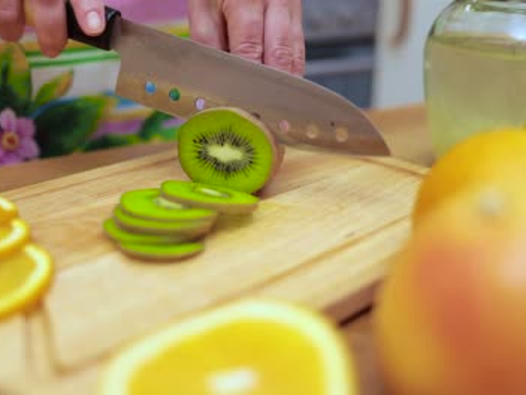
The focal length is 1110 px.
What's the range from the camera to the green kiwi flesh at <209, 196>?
20.6 in.
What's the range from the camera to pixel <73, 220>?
20.5 in.
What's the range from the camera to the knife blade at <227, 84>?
22.3 in.
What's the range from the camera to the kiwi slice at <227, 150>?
22.1 in.
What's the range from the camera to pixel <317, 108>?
22.0 in.
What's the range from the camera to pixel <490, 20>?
24.4 in.
